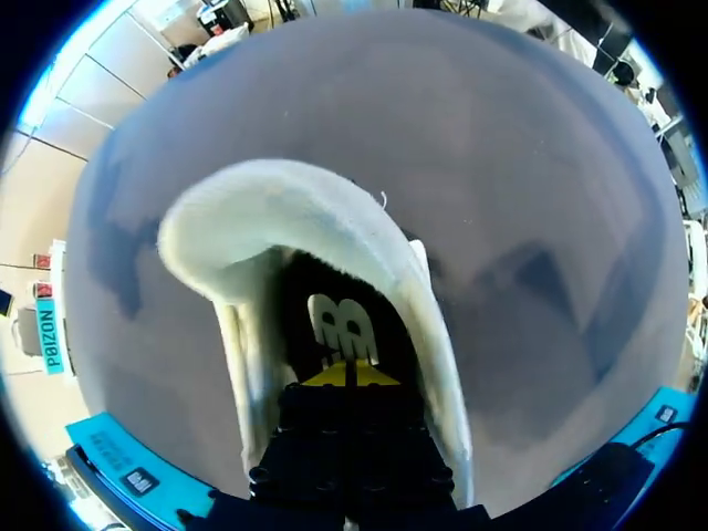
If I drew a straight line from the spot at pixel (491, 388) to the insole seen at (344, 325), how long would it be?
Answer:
11.9 centimetres
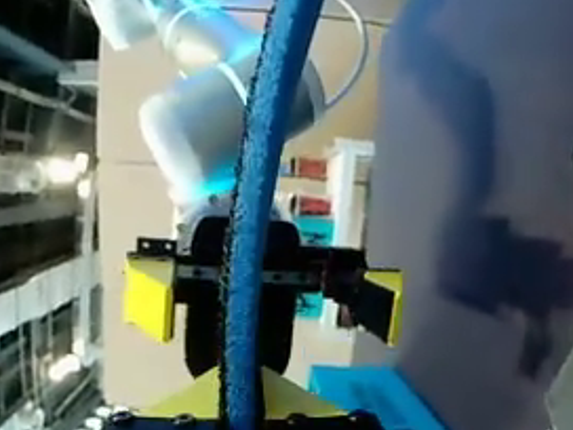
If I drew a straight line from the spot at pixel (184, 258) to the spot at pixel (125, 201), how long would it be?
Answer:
213.4 centimetres
